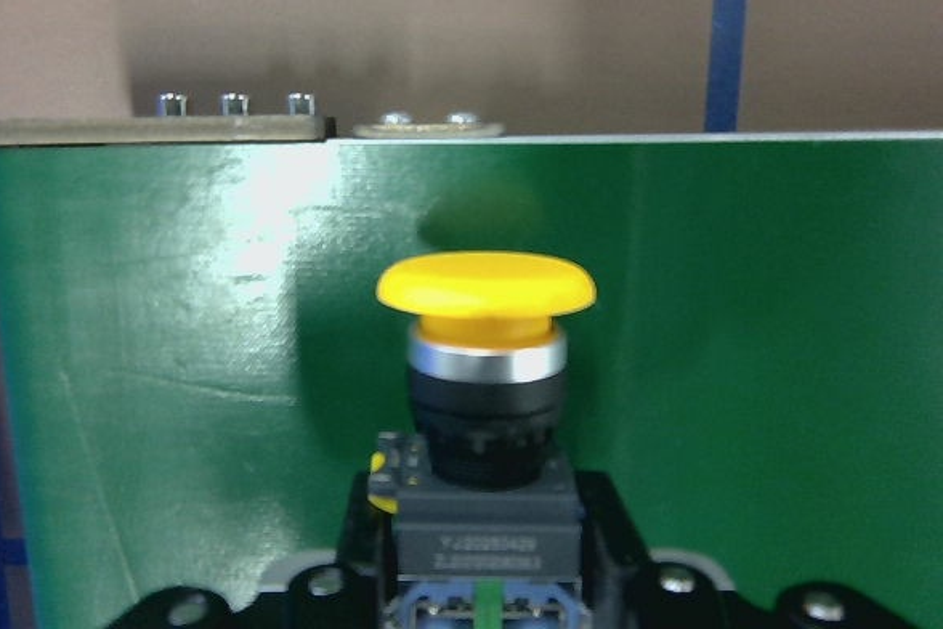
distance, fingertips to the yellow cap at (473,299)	5.5 cm
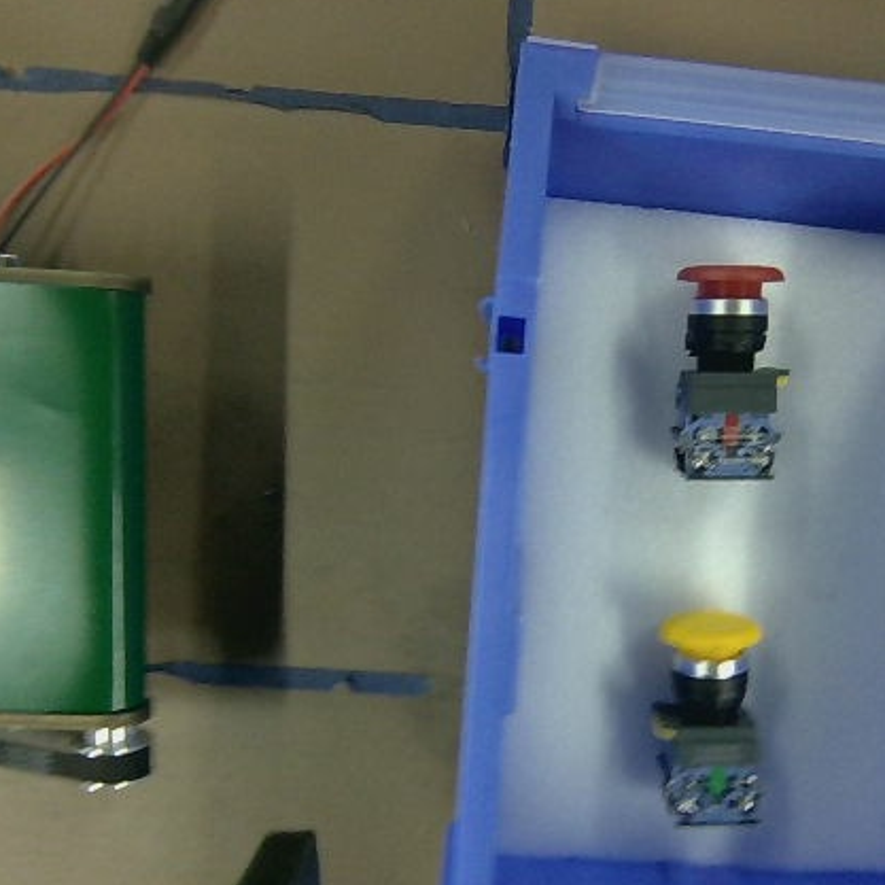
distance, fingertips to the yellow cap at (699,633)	21.3 cm
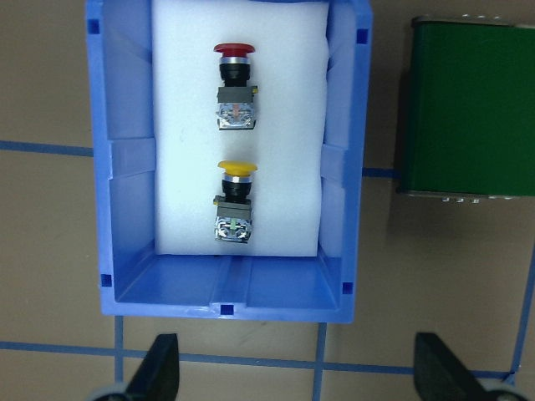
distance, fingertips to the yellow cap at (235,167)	25.6 cm
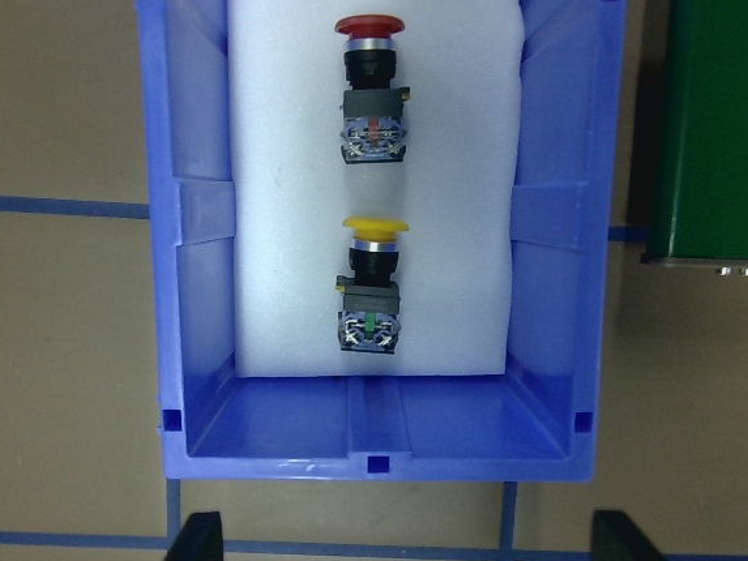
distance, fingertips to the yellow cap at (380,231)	21.0 cm
